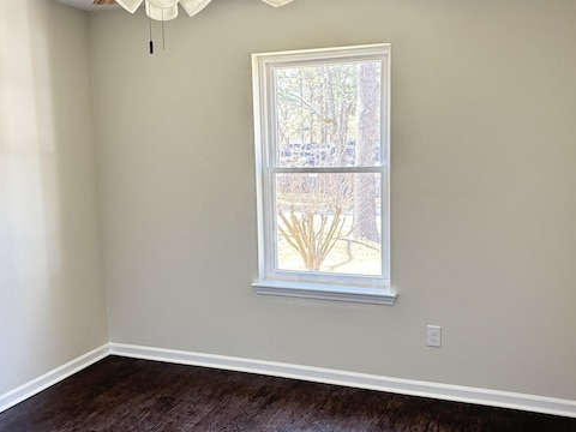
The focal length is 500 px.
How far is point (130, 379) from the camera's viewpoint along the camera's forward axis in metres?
3.25

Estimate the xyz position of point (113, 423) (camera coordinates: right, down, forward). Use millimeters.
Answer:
(-936, 1112, 2723)

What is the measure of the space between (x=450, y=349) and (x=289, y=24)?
6.91 feet

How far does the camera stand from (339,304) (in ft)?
9.99

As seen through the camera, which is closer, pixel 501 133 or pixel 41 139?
pixel 501 133

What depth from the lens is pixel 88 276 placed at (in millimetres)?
3492

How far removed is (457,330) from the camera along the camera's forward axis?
9.23ft

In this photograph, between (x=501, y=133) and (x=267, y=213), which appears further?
(x=267, y=213)

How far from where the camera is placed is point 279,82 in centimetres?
313

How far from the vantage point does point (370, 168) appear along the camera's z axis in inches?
117

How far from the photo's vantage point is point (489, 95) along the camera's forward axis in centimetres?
259

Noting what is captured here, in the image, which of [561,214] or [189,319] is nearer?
[561,214]

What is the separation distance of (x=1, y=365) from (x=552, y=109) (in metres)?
3.28

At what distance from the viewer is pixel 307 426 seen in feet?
8.61

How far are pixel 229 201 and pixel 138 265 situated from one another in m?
0.86

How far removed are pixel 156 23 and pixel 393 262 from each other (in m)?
2.10

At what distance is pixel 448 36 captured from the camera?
2.64m

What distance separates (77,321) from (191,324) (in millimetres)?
758

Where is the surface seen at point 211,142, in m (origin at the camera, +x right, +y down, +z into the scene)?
(-0.48, -0.47, 3.20)

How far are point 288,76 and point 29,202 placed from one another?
1732 millimetres

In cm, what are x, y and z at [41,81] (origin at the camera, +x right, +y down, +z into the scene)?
(-149, -82, 309)
